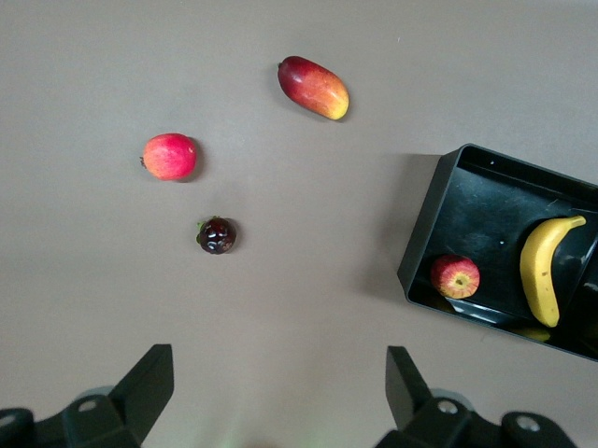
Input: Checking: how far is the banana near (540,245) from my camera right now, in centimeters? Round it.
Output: 57 cm
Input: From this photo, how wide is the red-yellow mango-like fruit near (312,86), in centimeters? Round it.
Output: 6 cm
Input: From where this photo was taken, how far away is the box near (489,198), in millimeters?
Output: 603 mm
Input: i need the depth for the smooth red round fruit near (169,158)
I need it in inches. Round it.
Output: 21 in
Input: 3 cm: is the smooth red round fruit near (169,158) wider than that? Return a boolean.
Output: True
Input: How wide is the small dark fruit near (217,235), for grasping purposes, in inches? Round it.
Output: 2 in
